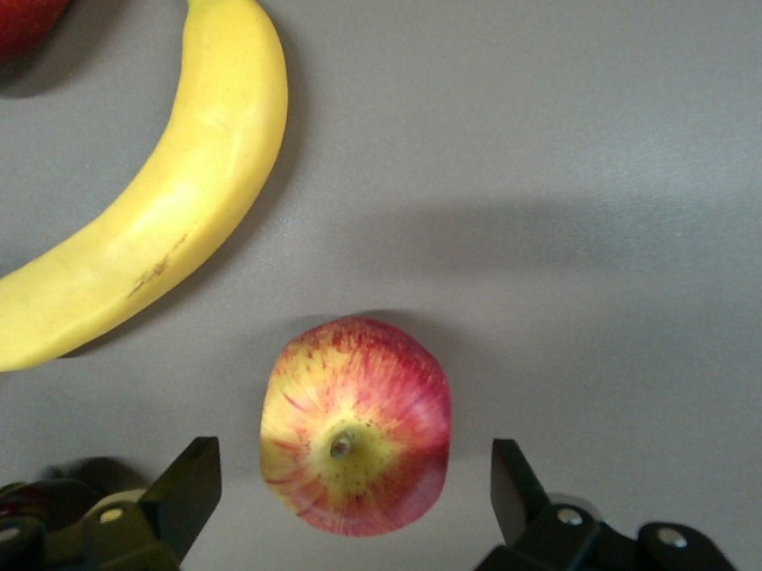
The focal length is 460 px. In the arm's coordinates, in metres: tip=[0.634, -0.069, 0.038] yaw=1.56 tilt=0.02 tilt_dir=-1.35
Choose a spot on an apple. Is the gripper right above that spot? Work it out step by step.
Apple: pixel (355, 425)
Going straight down, the gripper lands at: (355, 464)
Offset right in the image: about 0.003 m
Offset up in the image: about 0.022 m
Image right, in the arm's axes = (cos(yaw), sin(yaw)) = (cos(1.56), sin(1.56)) = (0.011, 1.000)
Image up, in the arm's axes = (-sin(yaw), cos(yaw)) = (-1.000, 0.011)
Move = offset right * image right + offset up * image up = 0.003 * (0.011, 1.000) + 0.022 * (-1.000, 0.011) = (-0.022, 0.003) m
Target = tip + move = (0.634, -0.069) + (-0.022, 0.003) = (0.612, -0.066) m
Length of the move = sqrt((-0.022)^2 + 0.003^2) = 0.022 m
Lined up (within 0.02 m)? 0.022 >= 0.02, so no
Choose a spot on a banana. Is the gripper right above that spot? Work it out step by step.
Banana: pixel (155, 202)
Going straight down, the gripper lands at: (355, 464)
Offset right in the image: about -0.067 m
Offset up in the image: about 0.094 m
Image right, in the arm's axes = (cos(yaw), sin(yaw)) = (cos(1.56), sin(1.56)) = (0.011, 1.000)
Image up, in the arm's axes = (-sin(yaw), cos(yaw)) = (-1.000, 0.011)
Move = offset right * image right + offset up * image up = -0.067 * (0.011, 1.000) + 0.094 * (-1.000, 0.011) = (-0.095, -0.066) m
Target = tip + move = (0.634, -0.069) + (-0.095, -0.066) = (0.539, -0.135) m
Length of the move = sqrt((-0.095)^2 + (-0.066)^2) = 0.116 m
Lined up (within 0.02 m)? 0.116 >= 0.02, so no
